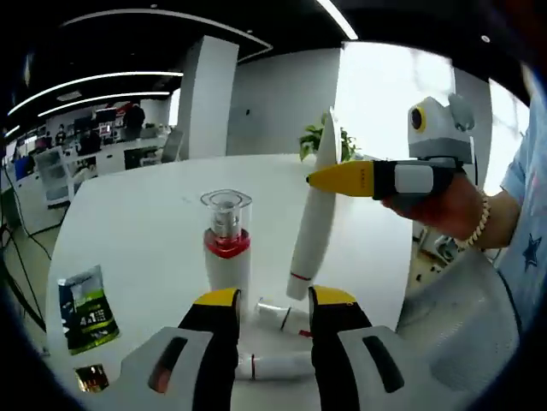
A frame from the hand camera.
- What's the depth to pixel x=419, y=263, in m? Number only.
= 1.537
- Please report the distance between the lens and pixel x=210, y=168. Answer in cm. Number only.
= 87.5
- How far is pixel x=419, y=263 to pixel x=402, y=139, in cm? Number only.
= 155.0
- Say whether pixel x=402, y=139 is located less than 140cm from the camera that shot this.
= no
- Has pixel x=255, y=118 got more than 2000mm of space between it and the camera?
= yes
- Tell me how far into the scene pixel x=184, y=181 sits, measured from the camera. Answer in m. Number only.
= 0.655
